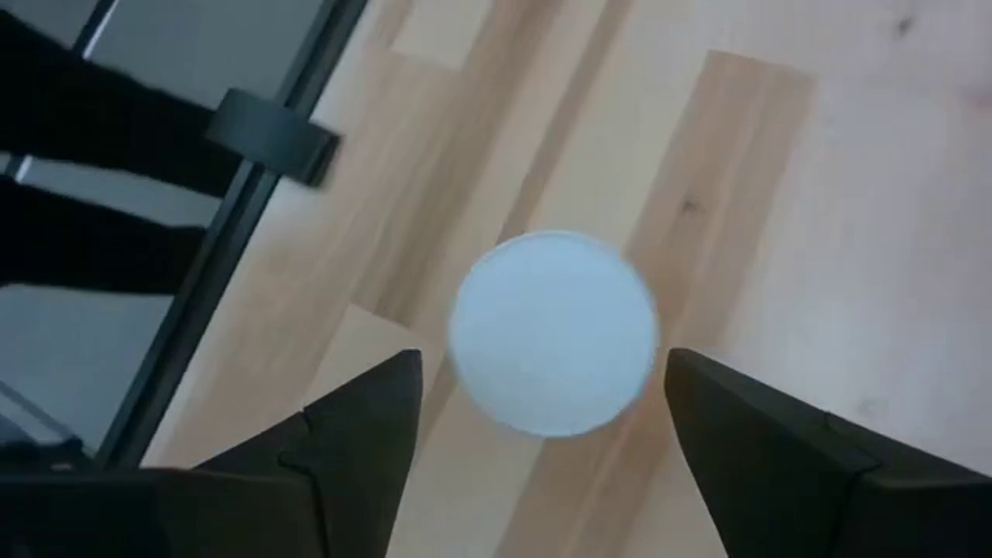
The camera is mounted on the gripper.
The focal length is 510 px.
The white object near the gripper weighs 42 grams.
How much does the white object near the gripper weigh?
The white object weighs 42 grams.
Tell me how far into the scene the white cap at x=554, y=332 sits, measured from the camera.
roughly 11.3 cm
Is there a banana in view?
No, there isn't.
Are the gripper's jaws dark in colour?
Yes, the gripper's jaws are dark.
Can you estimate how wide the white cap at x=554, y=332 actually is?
roughly 4.7 cm
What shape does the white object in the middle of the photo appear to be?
Round, like a circle.
